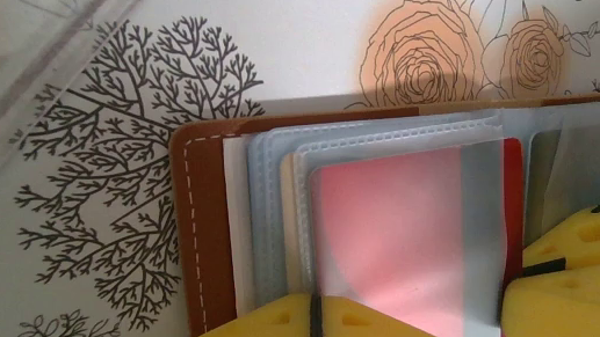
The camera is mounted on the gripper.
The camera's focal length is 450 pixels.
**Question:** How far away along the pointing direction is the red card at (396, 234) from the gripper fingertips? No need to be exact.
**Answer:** about 1 cm

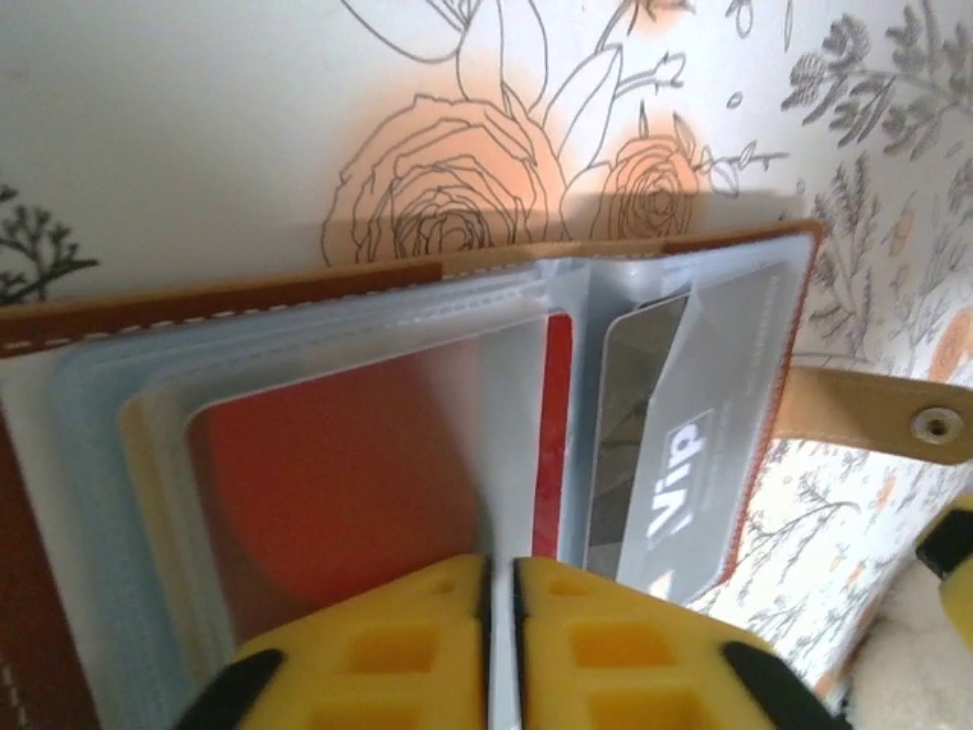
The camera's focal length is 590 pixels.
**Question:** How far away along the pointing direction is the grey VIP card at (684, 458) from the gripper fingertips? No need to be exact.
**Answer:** about 3 cm

